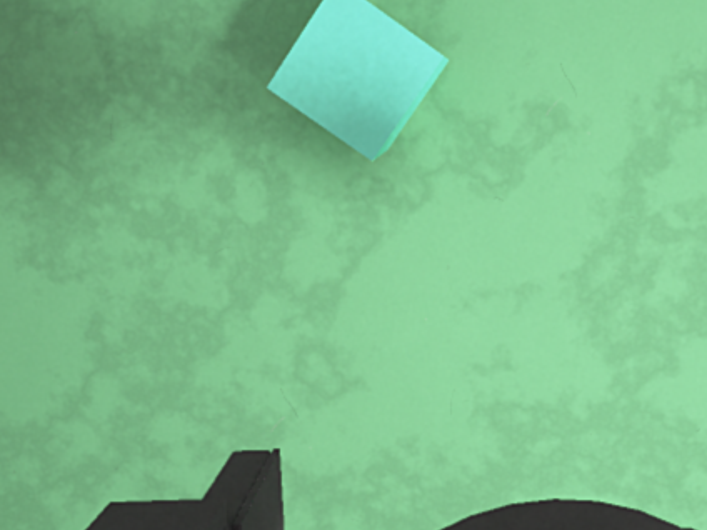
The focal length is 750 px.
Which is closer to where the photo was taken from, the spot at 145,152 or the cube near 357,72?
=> cube near 357,72
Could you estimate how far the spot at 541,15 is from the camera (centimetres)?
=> 26.9
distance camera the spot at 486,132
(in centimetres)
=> 28.3
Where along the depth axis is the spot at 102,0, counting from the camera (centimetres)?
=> 29.6
